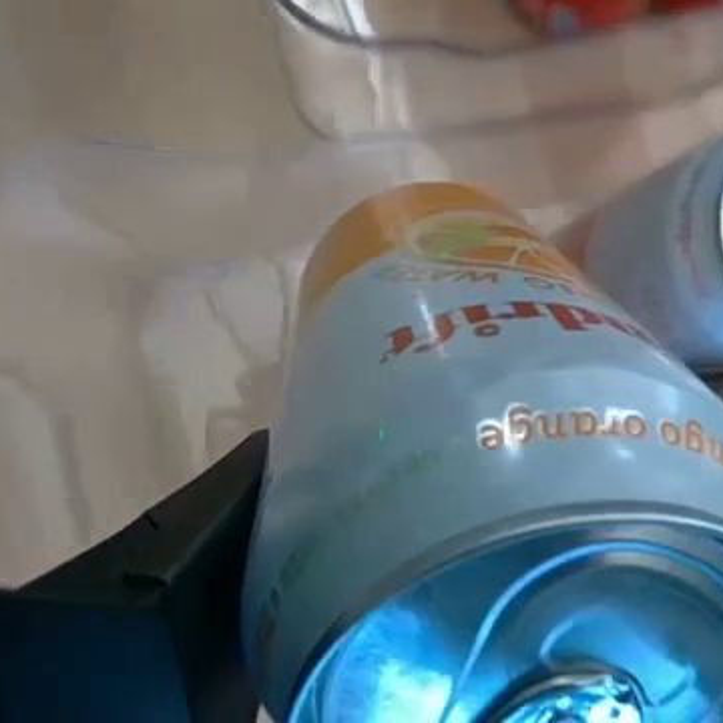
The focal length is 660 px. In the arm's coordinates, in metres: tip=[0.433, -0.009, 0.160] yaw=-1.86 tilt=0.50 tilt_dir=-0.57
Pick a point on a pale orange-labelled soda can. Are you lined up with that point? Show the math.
Pale orange-labelled soda can: at (527, 462)
Where the gripper would land: (506, 473)
Gap right in the picture: about -0.009 m, after correcting for the viewing angle (in raw pixels, the point is right of the landing spot)
Gap up in the picture: about 0.003 m
Picture right, in the arm's axes = (cos(yaw), sin(yaw)) = (cos(-1.86), sin(-1.86)) = (-0.285, -0.958)
Picture up, in the arm's axes = (-sin(yaw), cos(yaw)) = (0.958, -0.285)
Move = gap right * picture right + gap up * picture up = -0.009 * (-0.285, -0.958) + 0.003 * (0.958, -0.285) = (0.005, 0.008) m
Goal = tip + move = (0.433, -0.009) + (0.005, 0.008) = (0.438, -0.001) m
Distance to move = sqrt(0.005^2 + 0.008^2) = 0.009 m
Lined up (within 0.02 m)? 0.009 < 0.02, so yes
